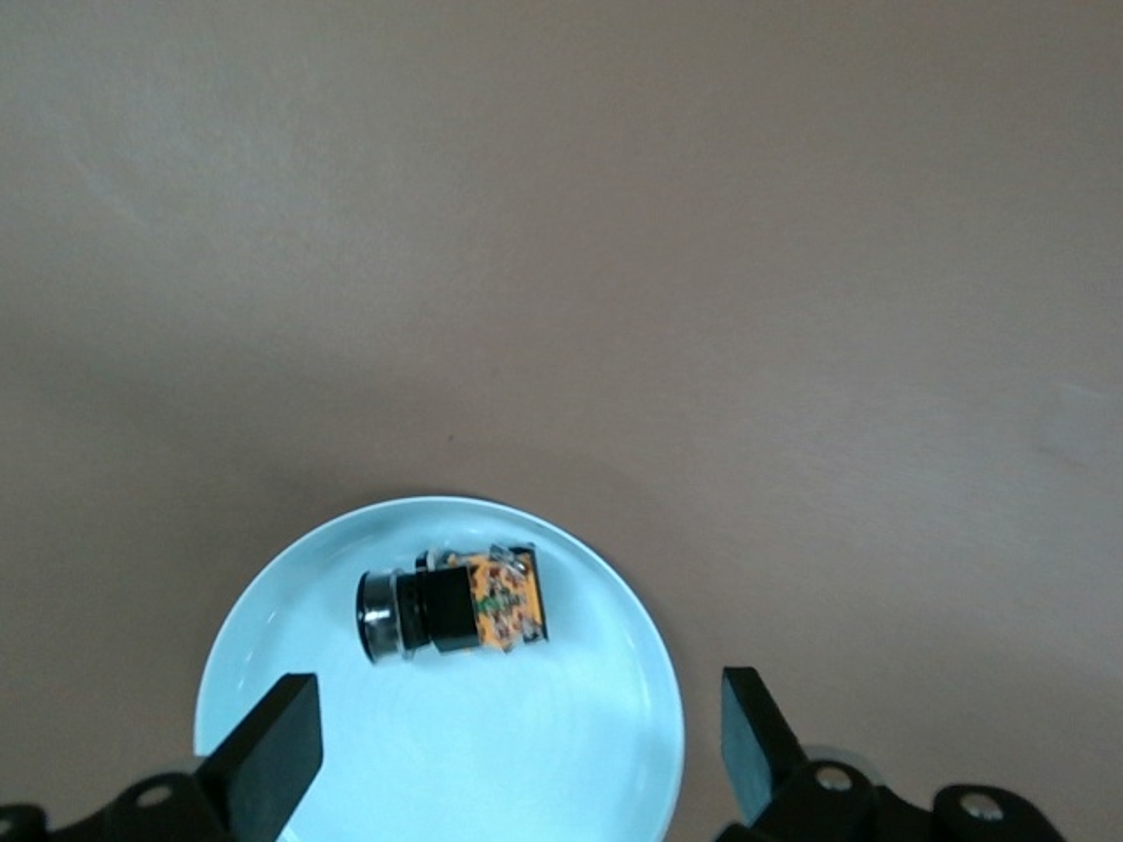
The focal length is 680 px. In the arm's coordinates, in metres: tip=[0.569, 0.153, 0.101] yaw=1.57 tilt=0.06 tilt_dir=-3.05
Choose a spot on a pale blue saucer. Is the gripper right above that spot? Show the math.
Pale blue saucer: pixel (544, 741)
Spot straight below the gripper: (541, 590)
Gap right in the image ≈ 0.000 m
Gap up in the image ≈ -0.065 m
Image right, in the arm's axes = (cos(yaw), sin(yaw)) = (cos(1.57), sin(1.57)) = (0.001, 1.000)
Image up, in the arm's axes = (-sin(yaw), cos(yaw)) = (-1.000, 0.001)
Move = gap right · image right + gap up · image up = 0.000 · (0.001, 1.000) + (-0.065) · (-1.000, 0.001) = (0.065, 0.000) m
New position = tip + move = (0.569, 0.153) + (0.065, 0.000) = (0.634, 0.153) m
Distance to move = √(0.065² + 0.000²) = 0.065 m
Lined up (within 0.02 m)? 0.065 ≥ 0.02, so no
